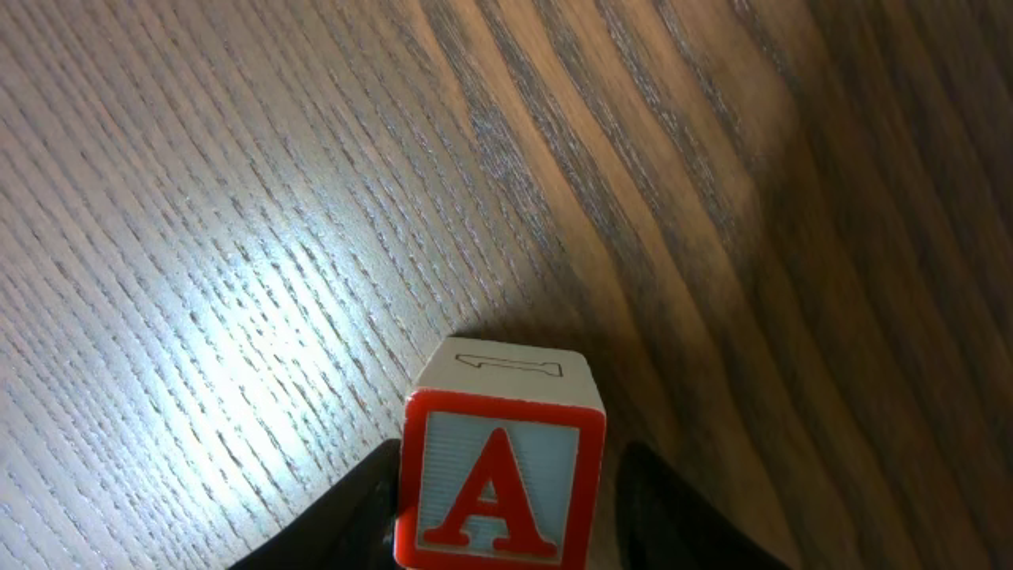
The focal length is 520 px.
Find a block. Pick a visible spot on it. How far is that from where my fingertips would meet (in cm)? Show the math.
Where the fingertips would meet: at (505, 467), depth ≈ 9.5 cm
Block: at (504, 410), depth ≈ 7.7 cm
Ahead = object depth − fingertip depth = 7.7 − 9.5 = -1.8 cm
Right of the fingertips ≈ 0.0 cm
Down from the fingertips ≈ -1.5 cm
Distance = √(ahead² + right² + down²) = √((-1.8)² + 0.0² + (-1.5)²) = 2.3 cm
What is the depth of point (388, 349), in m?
0.108
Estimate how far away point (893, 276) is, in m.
0.103
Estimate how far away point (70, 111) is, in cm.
10.2
